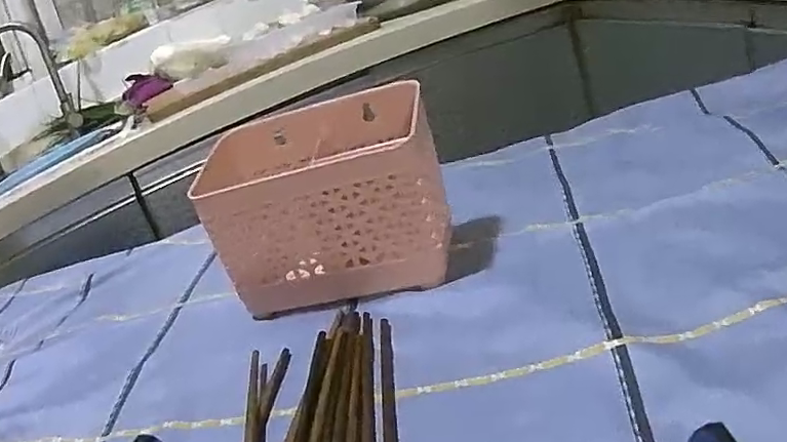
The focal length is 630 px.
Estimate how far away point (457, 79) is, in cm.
95.4
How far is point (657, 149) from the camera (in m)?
0.511
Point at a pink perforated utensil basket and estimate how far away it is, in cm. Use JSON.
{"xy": [321, 201], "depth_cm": 39.8}
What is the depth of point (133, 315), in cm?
51.1
